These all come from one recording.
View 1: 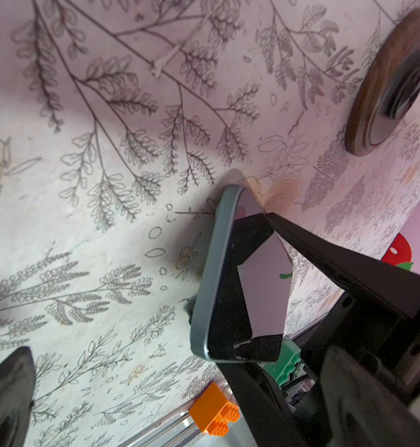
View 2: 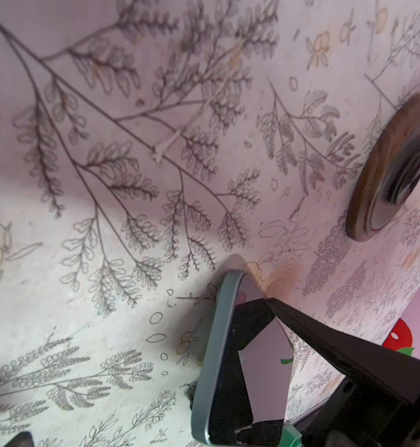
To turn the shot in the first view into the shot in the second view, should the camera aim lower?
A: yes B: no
B: no
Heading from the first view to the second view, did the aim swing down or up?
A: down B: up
B: up
